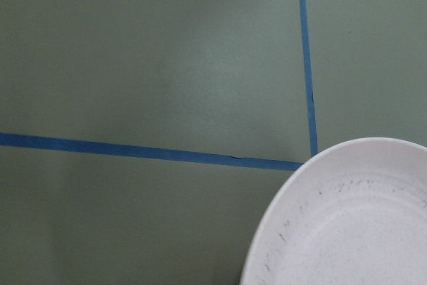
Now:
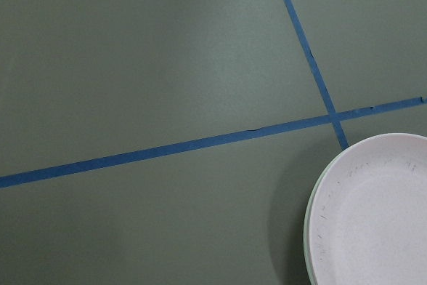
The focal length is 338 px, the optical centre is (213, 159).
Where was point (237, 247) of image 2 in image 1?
[184, 278]
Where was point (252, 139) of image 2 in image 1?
[232, 166]
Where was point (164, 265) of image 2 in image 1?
[100, 279]
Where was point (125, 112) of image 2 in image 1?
[107, 96]
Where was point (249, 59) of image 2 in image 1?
[252, 83]
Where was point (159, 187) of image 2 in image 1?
[120, 190]
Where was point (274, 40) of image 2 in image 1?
[282, 71]
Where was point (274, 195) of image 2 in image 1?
[237, 232]
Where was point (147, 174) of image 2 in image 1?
[111, 172]
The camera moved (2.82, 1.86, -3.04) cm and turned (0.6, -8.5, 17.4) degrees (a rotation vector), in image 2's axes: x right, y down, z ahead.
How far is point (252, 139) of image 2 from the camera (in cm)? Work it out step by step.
Same point in image 1: (232, 166)
Lens distortion: small
With the camera's turn undone = (232, 166) rotated by (-0.6, 8.5, -17.4) degrees = (284, 156)
Disparity in x = 284 - 252 = 32 px
Pixels from centre = 284 - 213 = 71 px
Depth = (focal length * move right - pixels from centre * move ahead) / disparity = (338 * 2.82 - 71 * (-3.04)) / 32 = (953.16 - (-215.84)) / 32 = 1169 / 32 = 36.5 cm
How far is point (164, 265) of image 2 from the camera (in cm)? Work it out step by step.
Same point in image 1: (100, 279)
Lens distortion: small
With the camera's turn undone = (100, 279) rotated by (-0.6, 8.5, -17.4) degrees = (192, 300)
Disparity in y = 300 - 265 = 35 px
Pixels from centre = 300 - 159 = 141 px
Depth = (focal length * move down - pixels from centre * move ahead) / disparity = (338 * 1.86 - 141 * (-3.04)) / 35 = (628.68 - (-428.64)) / 35 = 1057.32 / 35 = 30.2 cm
